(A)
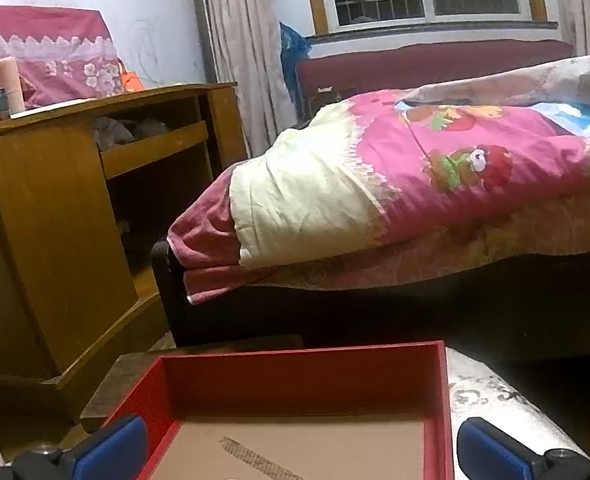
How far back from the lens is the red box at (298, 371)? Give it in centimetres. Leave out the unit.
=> 42.8
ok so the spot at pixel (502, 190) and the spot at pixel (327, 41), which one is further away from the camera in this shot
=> spot at pixel (327, 41)
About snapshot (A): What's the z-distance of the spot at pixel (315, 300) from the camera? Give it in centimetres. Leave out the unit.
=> 59.7
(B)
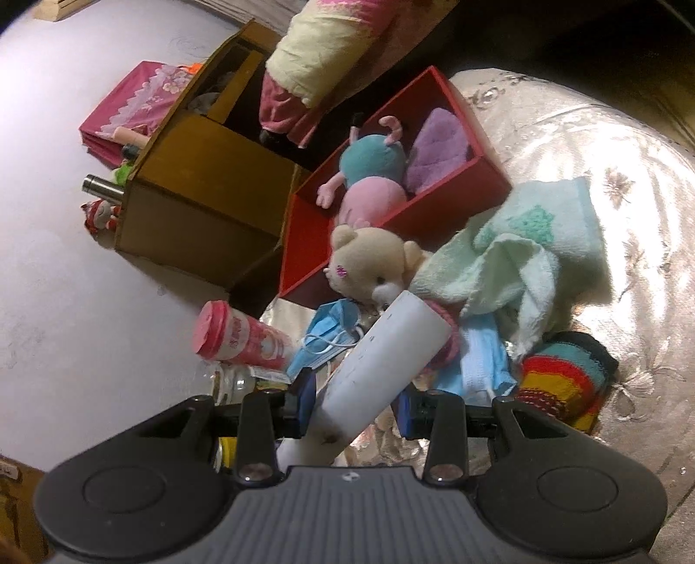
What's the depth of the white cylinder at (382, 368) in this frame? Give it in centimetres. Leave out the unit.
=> 11.2
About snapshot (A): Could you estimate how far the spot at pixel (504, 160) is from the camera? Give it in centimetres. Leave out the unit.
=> 51.1
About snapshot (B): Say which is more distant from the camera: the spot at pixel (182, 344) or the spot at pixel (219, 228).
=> spot at pixel (182, 344)
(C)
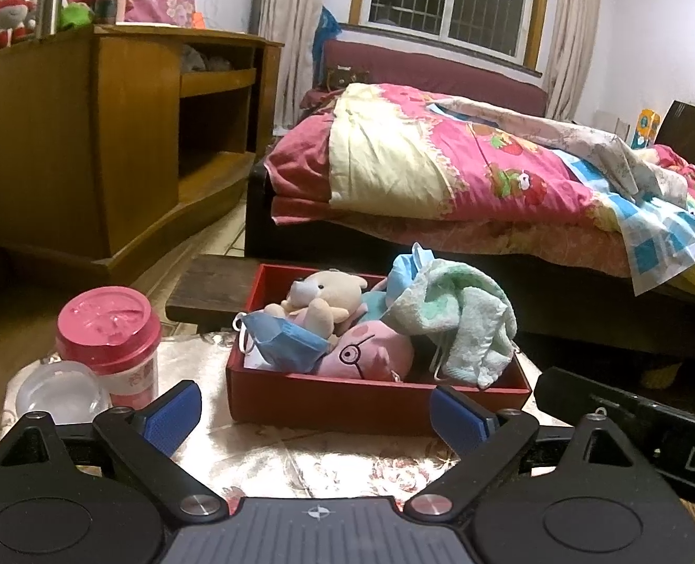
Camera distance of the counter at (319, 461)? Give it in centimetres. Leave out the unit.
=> 31.9
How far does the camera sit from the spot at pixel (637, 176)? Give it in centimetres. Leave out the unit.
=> 63.8
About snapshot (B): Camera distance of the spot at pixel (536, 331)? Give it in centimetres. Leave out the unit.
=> 17.0
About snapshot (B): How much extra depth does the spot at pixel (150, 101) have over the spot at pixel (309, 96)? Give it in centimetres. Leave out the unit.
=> 61.6
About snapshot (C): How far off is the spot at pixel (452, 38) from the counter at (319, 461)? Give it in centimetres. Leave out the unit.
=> 324.7
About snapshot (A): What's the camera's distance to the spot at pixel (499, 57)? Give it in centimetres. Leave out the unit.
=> 251.7
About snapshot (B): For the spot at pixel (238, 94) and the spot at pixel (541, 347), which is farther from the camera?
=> spot at pixel (238, 94)
